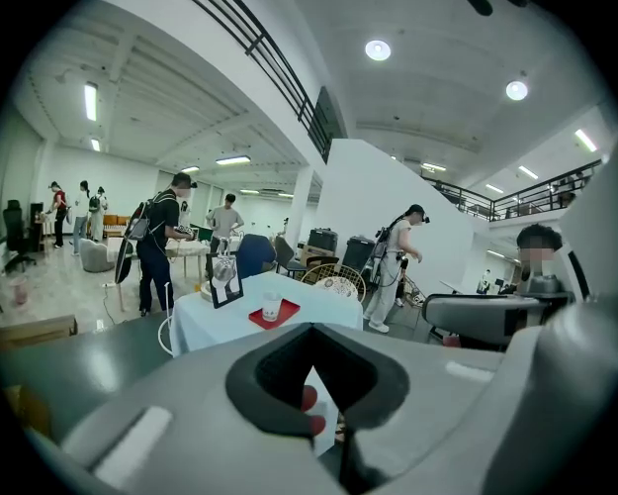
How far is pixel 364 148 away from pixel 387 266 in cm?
312.8

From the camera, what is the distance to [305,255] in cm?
285.4

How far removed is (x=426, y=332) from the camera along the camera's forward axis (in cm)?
168.1

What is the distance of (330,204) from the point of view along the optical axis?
3505 millimetres

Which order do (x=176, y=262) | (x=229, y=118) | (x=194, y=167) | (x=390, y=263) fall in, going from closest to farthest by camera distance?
(x=390, y=263)
(x=229, y=118)
(x=176, y=262)
(x=194, y=167)

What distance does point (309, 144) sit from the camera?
8.619 ft

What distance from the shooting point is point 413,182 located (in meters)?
2.806

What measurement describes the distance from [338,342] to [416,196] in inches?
149.95

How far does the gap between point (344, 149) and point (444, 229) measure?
304.6 centimetres

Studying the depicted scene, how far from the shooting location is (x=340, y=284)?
1.245 metres

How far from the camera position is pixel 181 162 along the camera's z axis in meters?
3.608

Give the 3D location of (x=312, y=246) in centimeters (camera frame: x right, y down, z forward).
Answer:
(7.9, -2.9, 298.6)

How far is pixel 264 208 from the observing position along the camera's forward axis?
495.6 centimetres

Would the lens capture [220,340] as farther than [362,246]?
No

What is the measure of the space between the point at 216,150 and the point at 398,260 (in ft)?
14.648

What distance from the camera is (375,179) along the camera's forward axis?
3.109 m

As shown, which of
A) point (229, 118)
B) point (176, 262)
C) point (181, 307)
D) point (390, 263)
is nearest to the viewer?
point (181, 307)

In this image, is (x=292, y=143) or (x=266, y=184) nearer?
(x=292, y=143)

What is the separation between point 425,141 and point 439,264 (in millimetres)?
4203

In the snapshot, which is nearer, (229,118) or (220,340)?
(220,340)

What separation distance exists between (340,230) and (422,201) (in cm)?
199.2

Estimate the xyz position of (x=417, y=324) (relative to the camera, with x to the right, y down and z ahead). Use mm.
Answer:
(1720, 1214, 1898)

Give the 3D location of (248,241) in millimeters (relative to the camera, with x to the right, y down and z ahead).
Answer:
(-603, -65, 1434)
